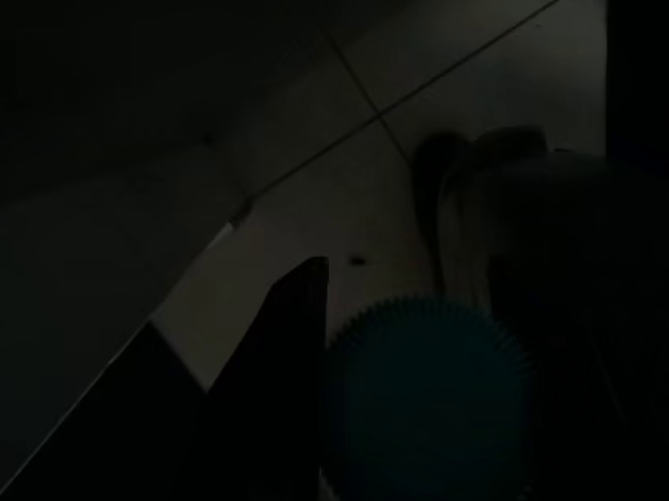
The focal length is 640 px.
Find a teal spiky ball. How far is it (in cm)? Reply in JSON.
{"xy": [425, 378], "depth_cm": 7.9}
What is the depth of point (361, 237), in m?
0.644
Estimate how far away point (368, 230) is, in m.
0.643
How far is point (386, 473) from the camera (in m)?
0.076
